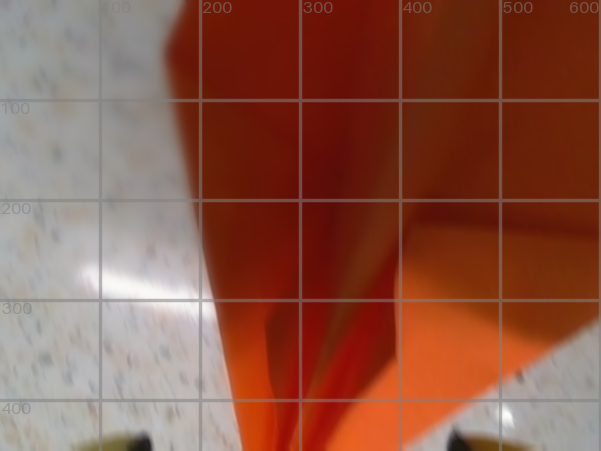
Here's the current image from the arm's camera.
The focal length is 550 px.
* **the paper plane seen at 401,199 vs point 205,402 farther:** point 205,402
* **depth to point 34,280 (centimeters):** 14.3
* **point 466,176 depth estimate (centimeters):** 10.2
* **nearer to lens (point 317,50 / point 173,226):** point 317,50
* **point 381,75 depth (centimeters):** 10.1
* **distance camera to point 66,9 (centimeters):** 12.2
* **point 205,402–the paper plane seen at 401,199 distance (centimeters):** 8.1
